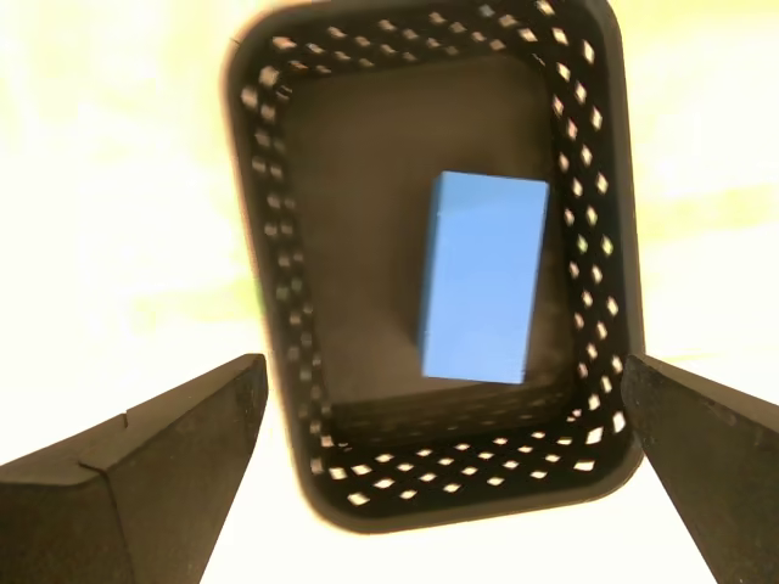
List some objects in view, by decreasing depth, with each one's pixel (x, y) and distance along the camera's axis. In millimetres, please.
- black plastic basket: [345, 114], 214 mm
- blue rectangular block: [486, 231], 182 mm

